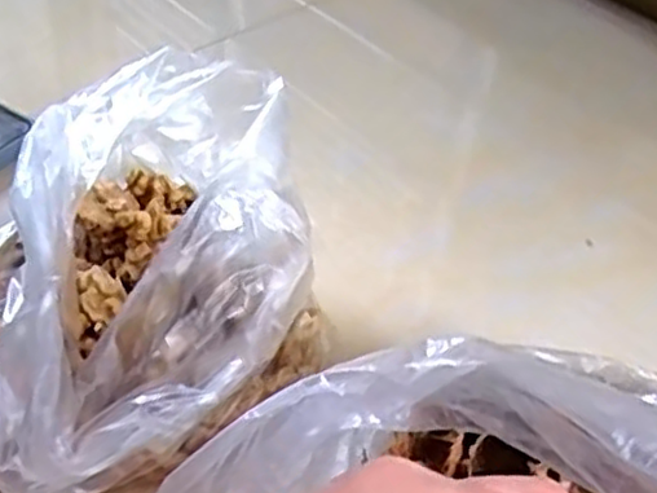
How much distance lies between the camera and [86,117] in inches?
12.89

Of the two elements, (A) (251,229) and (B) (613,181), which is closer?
(A) (251,229)

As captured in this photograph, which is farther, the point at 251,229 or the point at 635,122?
the point at 635,122

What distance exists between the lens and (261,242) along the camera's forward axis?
1.061ft

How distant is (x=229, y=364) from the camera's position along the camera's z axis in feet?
0.962

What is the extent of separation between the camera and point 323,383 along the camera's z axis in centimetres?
23.1

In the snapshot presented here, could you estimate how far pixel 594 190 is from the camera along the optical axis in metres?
0.462

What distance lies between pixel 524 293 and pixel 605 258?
46 mm

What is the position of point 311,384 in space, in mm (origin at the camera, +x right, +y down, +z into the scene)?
(-5, 37, 231)

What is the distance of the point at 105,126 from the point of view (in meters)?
0.337

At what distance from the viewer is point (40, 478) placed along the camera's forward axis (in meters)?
0.279

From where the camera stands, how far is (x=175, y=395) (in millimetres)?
287

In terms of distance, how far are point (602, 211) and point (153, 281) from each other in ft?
0.819

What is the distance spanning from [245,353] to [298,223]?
2.68 inches

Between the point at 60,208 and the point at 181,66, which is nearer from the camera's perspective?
the point at 60,208

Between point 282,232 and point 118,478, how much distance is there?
0.361ft

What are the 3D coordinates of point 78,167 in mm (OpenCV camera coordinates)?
(-96, -30, 323)

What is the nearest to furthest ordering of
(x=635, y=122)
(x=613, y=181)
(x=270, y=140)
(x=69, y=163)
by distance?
(x=69, y=163), (x=270, y=140), (x=613, y=181), (x=635, y=122)

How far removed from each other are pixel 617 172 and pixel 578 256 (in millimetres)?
68

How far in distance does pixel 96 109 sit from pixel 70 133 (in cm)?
1.5

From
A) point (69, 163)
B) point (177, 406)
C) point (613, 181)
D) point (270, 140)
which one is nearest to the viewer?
point (177, 406)

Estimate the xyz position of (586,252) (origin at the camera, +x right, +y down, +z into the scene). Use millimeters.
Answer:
(125, 3, 434)

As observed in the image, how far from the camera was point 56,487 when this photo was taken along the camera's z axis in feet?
0.930
